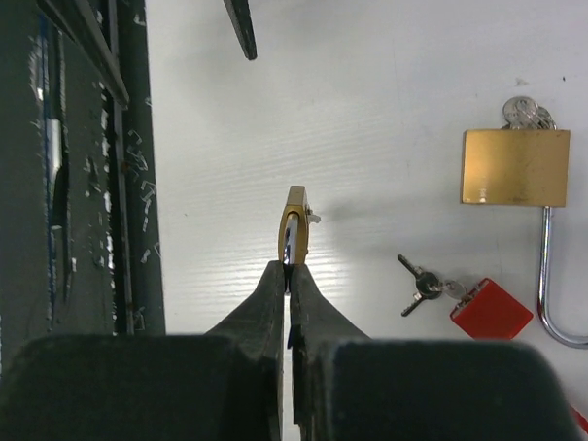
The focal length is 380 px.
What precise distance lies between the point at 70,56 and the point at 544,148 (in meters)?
0.376

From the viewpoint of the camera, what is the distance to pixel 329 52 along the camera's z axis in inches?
10.76

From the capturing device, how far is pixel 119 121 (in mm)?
332

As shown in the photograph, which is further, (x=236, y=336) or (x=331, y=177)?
(x=331, y=177)

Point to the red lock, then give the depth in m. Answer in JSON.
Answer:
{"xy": [491, 310], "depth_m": 0.218}

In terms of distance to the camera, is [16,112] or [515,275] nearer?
[515,275]

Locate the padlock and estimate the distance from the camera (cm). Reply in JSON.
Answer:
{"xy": [294, 226], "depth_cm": 15.9}

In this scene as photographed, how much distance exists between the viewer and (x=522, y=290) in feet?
0.758

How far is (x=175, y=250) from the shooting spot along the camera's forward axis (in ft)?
0.963

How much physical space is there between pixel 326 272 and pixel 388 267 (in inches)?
1.65

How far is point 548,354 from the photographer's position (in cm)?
22.5

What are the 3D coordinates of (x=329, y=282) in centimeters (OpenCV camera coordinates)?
(2.5, 4.2, 26.1)

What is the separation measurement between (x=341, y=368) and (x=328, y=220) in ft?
0.765

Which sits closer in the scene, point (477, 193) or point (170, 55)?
point (477, 193)

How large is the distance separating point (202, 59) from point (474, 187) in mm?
222

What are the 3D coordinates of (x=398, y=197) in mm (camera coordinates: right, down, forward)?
(70, -15, 254)

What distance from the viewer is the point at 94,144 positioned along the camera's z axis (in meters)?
0.319

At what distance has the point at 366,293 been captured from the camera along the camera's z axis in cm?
25.5

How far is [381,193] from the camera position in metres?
0.257
